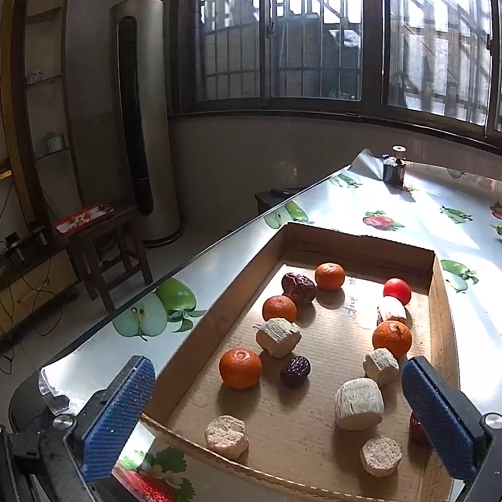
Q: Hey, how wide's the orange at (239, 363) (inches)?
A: I'd put it at 1.3 in.
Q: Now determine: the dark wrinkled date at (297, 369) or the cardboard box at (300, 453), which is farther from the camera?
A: the dark wrinkled date
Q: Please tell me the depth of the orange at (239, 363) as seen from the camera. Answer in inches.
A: Depth: 8.3 in.
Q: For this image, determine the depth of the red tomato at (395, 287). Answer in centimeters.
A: Roughly 28.6 cm.
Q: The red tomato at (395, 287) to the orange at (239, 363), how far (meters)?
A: Close to 0.175 m.
